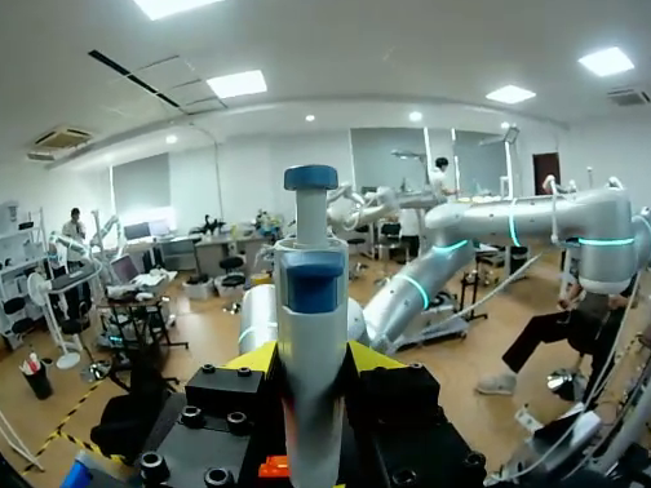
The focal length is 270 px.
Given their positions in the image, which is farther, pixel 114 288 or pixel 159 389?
pixel 114 288

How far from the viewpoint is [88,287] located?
8.367ft

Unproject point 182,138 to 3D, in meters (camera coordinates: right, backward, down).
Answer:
(-2.451, -4.037, -1.829)

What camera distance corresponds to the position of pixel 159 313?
2.172 metres

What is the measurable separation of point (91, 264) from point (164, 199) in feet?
11.205

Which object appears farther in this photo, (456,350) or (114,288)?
(456,350)

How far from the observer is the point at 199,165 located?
16.121 feet

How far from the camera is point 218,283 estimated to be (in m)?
3.492

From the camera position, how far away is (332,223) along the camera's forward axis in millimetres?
1725

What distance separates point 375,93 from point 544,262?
389.4 cm

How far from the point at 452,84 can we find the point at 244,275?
3.869 meters

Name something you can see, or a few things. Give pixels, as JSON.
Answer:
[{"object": "pipette", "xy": [310, 292]}]

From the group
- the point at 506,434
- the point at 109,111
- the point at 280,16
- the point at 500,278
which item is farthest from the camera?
the point at 500,278

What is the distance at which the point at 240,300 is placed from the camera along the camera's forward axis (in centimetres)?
341.2

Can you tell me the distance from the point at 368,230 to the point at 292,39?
341.9cm

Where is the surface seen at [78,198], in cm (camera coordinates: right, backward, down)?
(-494.3, -377.4, -91.4)

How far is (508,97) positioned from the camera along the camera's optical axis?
116.72 inches

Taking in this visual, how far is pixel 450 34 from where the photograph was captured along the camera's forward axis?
1646mm
